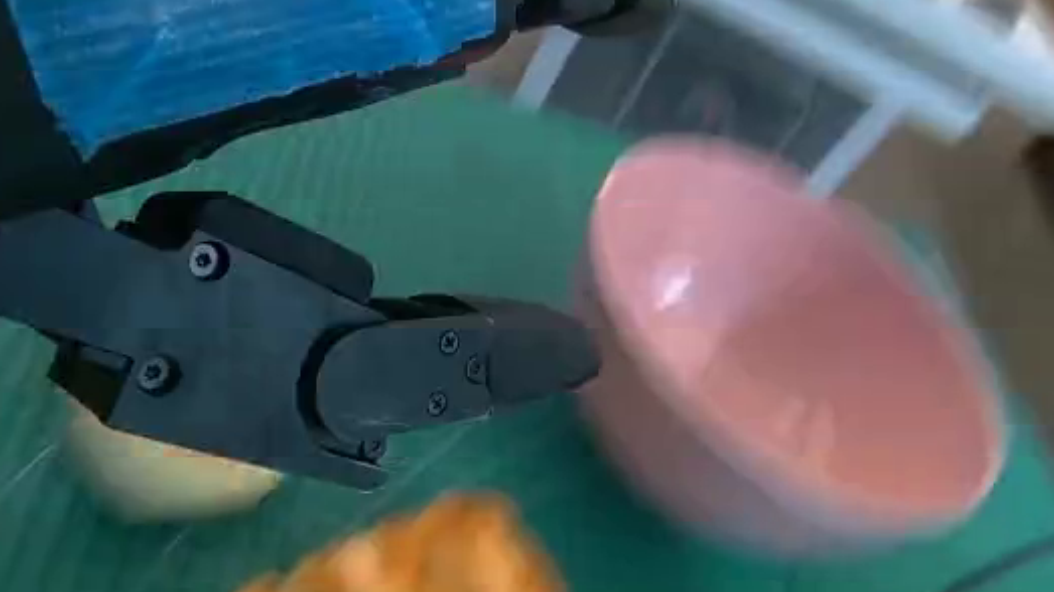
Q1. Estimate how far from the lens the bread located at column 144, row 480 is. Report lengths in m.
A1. 0.246 meters.

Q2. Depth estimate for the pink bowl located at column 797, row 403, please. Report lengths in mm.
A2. Looks like 386 millimeters.

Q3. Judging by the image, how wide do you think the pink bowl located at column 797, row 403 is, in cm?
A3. roughly 17.0 centimeters

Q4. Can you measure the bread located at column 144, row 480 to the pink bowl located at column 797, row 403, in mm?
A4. It comes to 290 millimeters.

